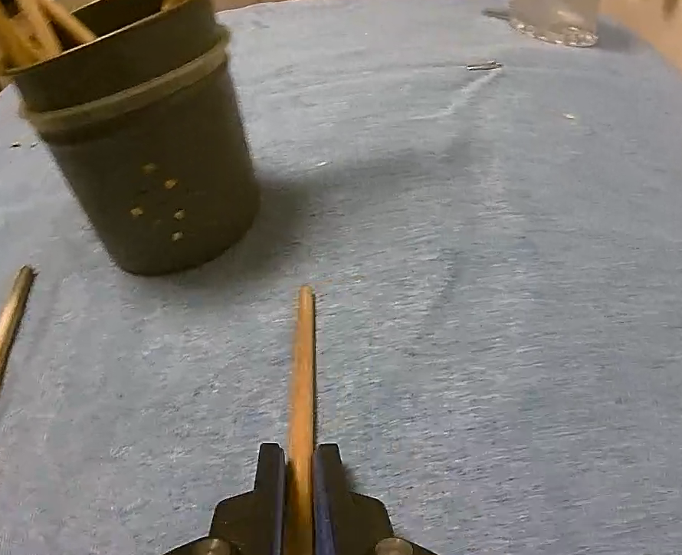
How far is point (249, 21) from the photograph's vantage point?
39.6 centimetres

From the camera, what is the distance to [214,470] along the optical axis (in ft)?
0.404

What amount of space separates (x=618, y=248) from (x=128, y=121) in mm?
183

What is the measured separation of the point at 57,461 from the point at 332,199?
0.484ft

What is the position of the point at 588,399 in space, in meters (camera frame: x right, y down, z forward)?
(0.077, 0.035, 0.128)

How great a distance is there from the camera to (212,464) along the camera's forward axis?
12.4cm

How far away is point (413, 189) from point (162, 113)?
0.354ft

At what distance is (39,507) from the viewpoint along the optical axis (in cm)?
11.5

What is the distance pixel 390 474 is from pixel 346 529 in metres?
0.040

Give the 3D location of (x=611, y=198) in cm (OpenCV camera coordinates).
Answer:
(12.4, -3.9, 18.8)

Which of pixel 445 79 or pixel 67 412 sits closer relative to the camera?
pixel 67 412

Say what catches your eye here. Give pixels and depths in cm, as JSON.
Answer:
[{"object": "blue cloth-covered desk", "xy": [568, 305], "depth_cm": 15.2}, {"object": "thin brown wooden chopstick", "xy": [302, 374], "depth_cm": 13.9}]

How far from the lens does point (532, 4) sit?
0.317m

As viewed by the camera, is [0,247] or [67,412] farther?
[0,247]

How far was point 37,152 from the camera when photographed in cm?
27.9

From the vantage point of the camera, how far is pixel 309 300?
161mm

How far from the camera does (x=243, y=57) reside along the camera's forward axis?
0.329 metres

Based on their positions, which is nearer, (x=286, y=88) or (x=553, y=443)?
(x=553, y=443)
